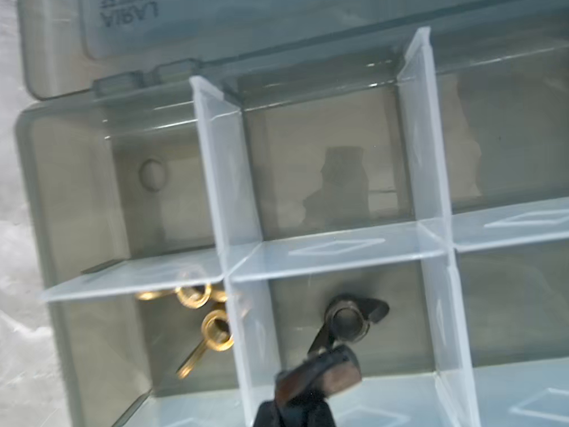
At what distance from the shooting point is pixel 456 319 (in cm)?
11.8

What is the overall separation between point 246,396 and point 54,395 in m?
0.141

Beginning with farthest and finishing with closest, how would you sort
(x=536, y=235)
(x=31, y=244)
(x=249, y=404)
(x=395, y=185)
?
(x=31, y=244) > (x=395, y=185) > (x=249, y=404) > (x=536, y=235)

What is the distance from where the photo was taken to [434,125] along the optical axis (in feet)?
0.372

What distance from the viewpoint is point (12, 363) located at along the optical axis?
214 mm

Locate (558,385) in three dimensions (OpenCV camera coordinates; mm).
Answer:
(109, 63, 148)

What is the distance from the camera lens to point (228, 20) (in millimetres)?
176

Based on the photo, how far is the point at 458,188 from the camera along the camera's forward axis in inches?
6.53

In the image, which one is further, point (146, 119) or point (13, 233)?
point (13, 233)

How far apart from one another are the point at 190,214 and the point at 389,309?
10.3 centimetres

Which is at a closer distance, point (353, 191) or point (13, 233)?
point (353, 191)

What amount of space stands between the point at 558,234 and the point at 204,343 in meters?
0.147

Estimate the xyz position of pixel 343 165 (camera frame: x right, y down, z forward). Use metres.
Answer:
(0.027, -0.021, 0.173)

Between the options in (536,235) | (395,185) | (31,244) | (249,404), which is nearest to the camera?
(536,235)

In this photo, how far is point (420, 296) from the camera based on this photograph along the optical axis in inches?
6.85

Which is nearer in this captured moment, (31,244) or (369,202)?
(369,202)

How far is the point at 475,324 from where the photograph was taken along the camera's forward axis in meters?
0.171

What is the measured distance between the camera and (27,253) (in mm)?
206

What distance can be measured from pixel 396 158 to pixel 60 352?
156mm

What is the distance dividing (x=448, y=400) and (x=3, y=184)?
0.233 meters

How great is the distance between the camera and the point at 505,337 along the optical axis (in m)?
0.169

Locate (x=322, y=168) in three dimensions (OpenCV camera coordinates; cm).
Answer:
(1.8, -1.9, 17.5)
